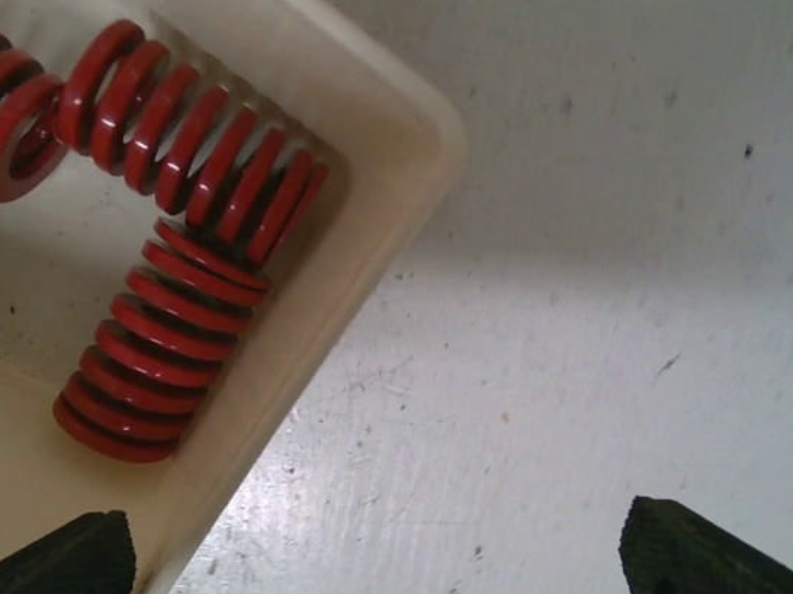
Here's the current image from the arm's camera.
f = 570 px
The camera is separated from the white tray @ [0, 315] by 142 mm.
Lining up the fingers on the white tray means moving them 94 mm left and 14 mm up.
